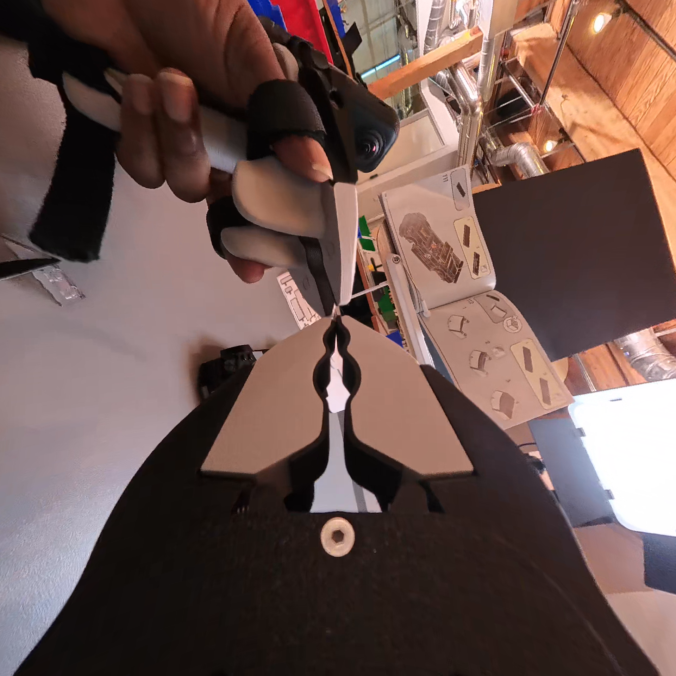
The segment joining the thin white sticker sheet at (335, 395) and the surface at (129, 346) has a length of 34 centimetres.
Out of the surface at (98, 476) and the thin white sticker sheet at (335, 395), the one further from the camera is the thin white sticker sheet at (335, 395).
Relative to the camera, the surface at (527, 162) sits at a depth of 328 centimetres.
